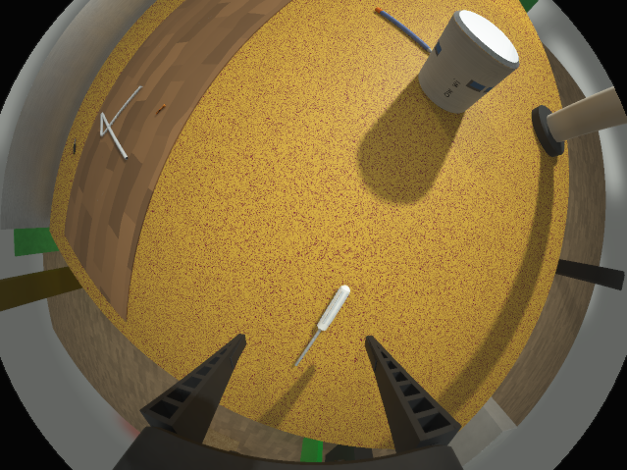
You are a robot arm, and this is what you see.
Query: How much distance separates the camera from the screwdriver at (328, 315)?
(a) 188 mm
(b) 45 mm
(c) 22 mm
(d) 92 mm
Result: a
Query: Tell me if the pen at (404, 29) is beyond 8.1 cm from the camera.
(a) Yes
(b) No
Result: a
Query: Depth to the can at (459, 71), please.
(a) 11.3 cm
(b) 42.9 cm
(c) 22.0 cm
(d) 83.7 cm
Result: a
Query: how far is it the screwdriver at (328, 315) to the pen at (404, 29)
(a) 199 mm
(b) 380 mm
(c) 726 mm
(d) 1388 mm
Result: b
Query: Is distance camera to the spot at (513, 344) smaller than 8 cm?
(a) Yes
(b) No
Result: b
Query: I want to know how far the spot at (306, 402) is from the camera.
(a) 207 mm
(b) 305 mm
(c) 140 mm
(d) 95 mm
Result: a
